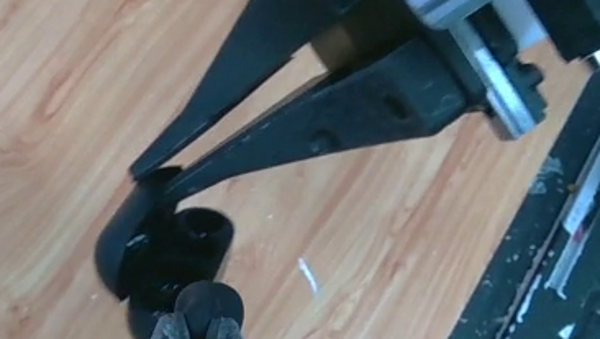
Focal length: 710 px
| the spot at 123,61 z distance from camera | 58.8 cm |
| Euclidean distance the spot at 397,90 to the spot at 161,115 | 42.2 cm |
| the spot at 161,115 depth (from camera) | 57.2 cm |
